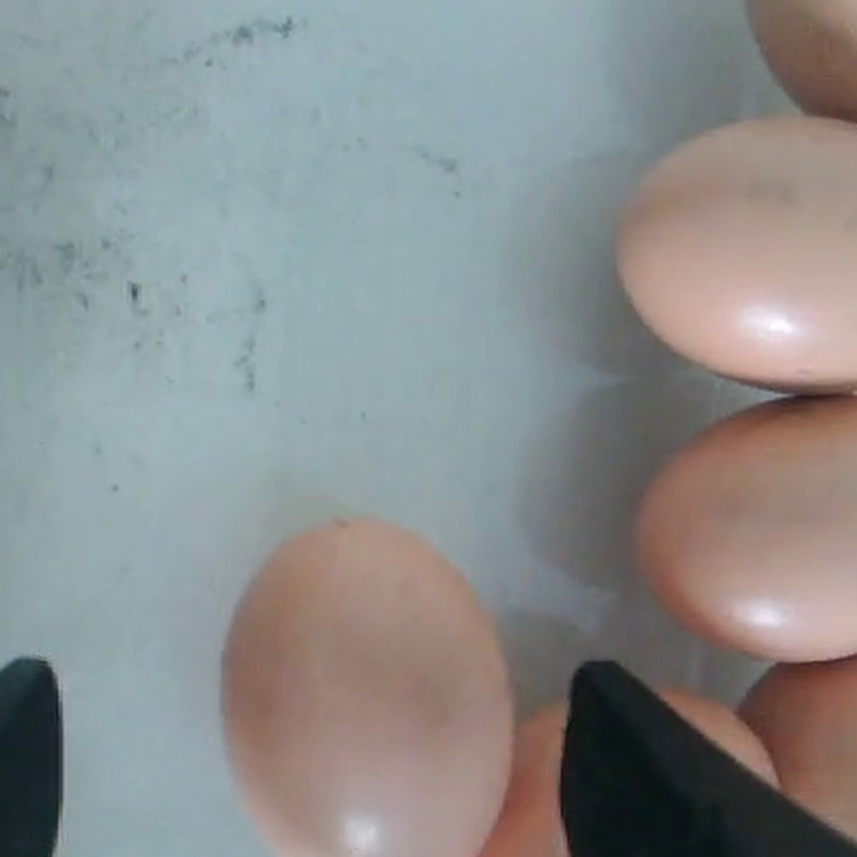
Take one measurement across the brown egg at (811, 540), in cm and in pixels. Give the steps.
True span ≈ 4.1 cm
Endpoints: (811, 399), (811, 659)
Span in pixels = 659 − 399 = 260 px
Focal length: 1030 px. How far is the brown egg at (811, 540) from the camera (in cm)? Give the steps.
Depth = focal length × true span / span in pixels = 1030 × 4.1 / 260 = 16.2 cm
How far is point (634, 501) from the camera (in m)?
0.20
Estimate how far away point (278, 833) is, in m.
0.14
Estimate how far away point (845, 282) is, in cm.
15.2
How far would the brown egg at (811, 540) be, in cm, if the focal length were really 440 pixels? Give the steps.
Depth = focal length × true span / span in pixels = 440 × 4.1 / 260 = 6.9 cm
